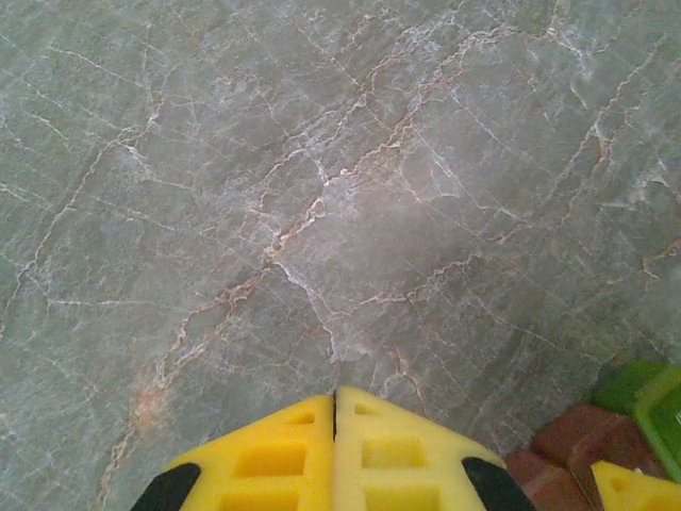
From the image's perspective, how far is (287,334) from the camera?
14.2 centimetres

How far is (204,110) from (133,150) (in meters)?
0.028

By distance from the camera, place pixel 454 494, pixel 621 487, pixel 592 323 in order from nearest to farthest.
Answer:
pixel 454 494, pixel 621 487, pixel 592 323

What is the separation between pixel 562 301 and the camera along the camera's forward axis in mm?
160

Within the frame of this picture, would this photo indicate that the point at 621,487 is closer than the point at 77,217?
Yes

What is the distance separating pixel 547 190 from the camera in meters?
0.163

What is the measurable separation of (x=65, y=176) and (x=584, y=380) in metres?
0.199

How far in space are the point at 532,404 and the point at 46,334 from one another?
0.551 ft

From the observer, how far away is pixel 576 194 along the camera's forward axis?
0.165m

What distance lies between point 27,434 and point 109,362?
31mm

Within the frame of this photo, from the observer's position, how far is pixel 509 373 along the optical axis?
0.504ft

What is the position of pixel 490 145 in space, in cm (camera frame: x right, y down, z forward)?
(6.0, -4.3, 16.1)

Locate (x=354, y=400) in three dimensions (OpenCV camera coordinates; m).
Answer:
(0.004, 0.028, 0.080)

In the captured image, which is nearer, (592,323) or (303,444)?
(303,444)

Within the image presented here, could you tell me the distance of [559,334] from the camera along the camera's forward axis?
15.8 cm

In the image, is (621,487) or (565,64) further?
(565,64)

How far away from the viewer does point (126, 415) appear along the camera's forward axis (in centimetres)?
13.1

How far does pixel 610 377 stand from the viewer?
0.160 m

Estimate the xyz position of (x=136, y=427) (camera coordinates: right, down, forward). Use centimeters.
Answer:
(-6.3, 5.4, 13.1)

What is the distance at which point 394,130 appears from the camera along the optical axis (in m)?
0.155

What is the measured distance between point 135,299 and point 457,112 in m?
0.134

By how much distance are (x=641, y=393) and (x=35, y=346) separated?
198mm

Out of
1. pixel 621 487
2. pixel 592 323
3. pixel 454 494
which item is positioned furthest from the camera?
pixel 592 323
